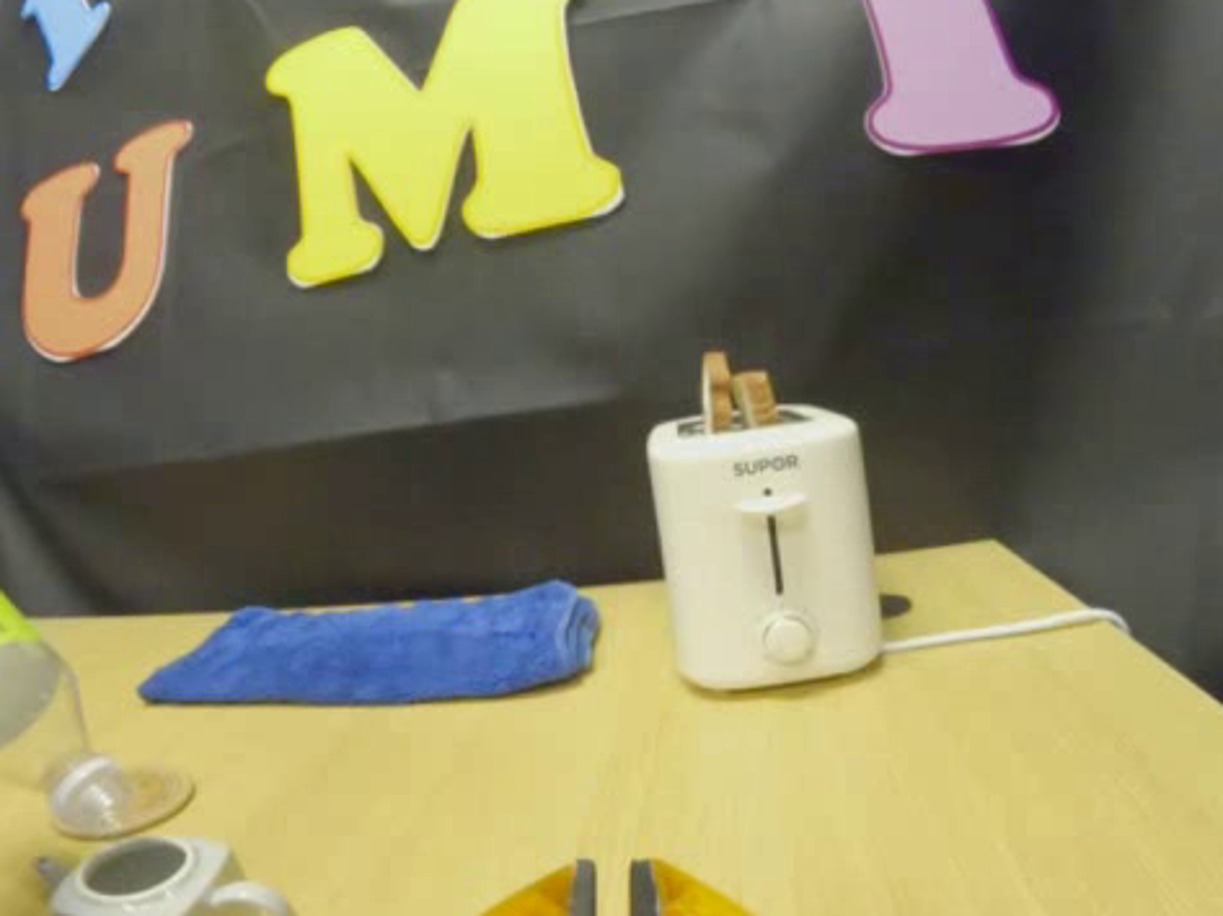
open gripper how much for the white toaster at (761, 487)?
12 centimetres
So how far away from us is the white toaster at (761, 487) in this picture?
45 centimetres
